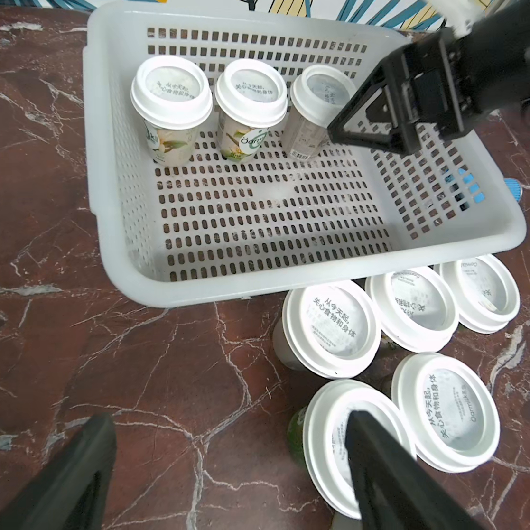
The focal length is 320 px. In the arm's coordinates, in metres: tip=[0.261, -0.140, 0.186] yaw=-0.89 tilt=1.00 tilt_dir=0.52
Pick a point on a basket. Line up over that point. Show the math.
Basket: pixel (268, 217)
Where the gripper would land: (172, 430)
Offset right in the image ~ 0.085 m
Offset up in the image ~ 0.189 m
Image right, in the arm's axes = (cos(yaw), sin(yaw)) = (cos(-0.89), sin(-0.89)) = (0.629, -0.777)
Image up, in the arm's axes = (-sin(yaw), cos(yaw)) = (0.777, 0.629)
Move = offset right * image right + offset up * image up = 0.085 * (0.629, -0.777) + 0.189 * (0.777, 0.629) = (0.200, 0.053) m
Goal = tip + move = (0.261, -0.140) + (0.200, 0.053) = (0.461, -0.087) m
Length of the move = sqrt(0.200**2 + 0.053**2) = 0.207 m
Lined up to begin with (within 0.02 m)? 0.207 >= 0.02, so no
